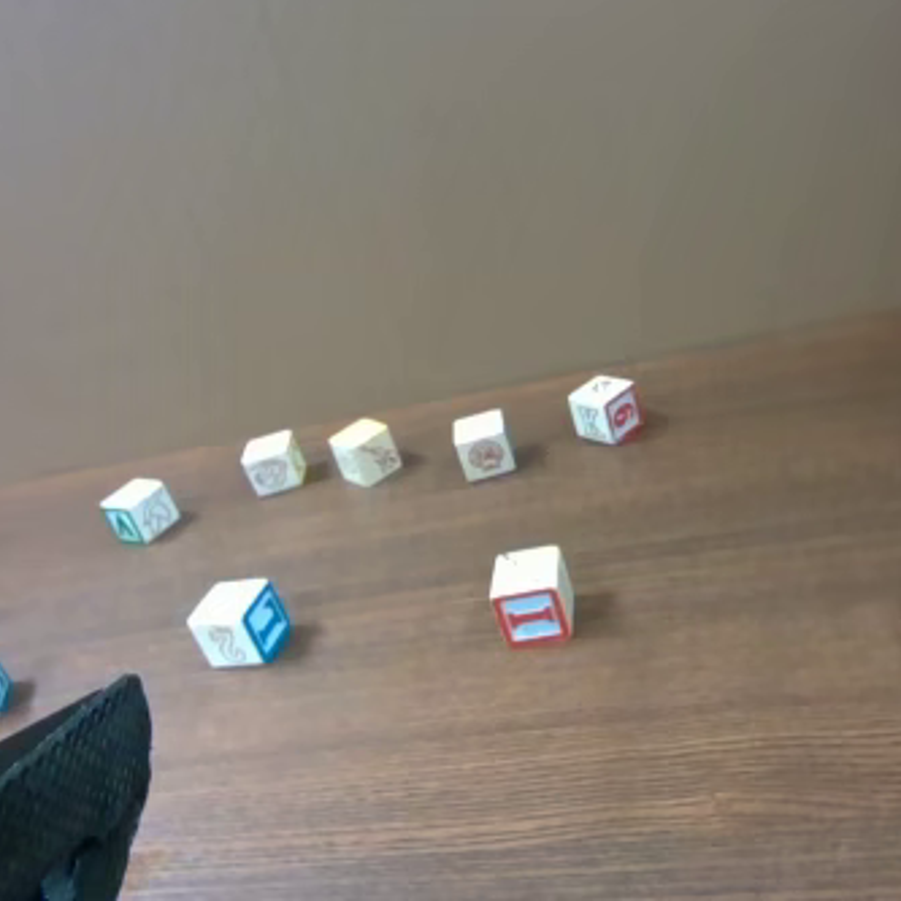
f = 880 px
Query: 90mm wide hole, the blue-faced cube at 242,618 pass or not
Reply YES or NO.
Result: YES
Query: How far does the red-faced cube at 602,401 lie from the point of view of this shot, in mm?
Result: 520
